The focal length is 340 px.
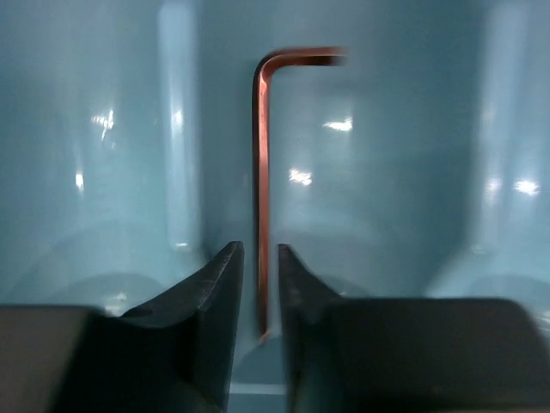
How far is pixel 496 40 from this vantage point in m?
0.168

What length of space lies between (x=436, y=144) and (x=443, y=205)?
0.111 ft

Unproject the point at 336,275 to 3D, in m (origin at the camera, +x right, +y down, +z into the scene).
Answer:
(0.038, 0.037, 0.194)

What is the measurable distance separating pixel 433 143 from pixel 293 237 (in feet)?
0.296

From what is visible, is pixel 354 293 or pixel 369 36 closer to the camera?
pixel 369 36

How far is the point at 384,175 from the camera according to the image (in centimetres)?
18.2

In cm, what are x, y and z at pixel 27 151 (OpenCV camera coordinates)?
(-12.4, -3.1, 16.9)

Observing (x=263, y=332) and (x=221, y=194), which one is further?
(x=263, y=332)

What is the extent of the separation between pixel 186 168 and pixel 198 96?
38 mm

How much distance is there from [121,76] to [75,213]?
79 mm

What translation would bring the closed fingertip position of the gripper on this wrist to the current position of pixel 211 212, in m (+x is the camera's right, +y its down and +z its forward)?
(-0.027, -0.017, 0.035)

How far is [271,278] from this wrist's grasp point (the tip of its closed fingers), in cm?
5.0

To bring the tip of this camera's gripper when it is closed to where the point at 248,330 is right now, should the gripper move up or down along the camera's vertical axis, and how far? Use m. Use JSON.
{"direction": "down", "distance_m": 0.055}

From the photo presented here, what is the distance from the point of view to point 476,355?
0.031 m

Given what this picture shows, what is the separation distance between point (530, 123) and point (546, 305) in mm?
109

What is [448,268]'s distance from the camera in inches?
7.48

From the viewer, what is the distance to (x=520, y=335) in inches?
1.25

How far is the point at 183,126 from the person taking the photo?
0.581 feet

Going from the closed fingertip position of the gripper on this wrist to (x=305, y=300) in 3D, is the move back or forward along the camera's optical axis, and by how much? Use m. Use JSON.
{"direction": "back", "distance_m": 0.068}

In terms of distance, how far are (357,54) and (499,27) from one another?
0.072m

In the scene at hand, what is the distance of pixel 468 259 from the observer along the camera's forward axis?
0.627 ft

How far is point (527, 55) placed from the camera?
0.172 m

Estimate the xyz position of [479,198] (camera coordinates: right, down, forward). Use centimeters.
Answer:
(11.5, -0.8, 18.5)

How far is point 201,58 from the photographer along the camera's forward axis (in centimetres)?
17.0

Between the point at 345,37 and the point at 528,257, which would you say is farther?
the point at 528,257
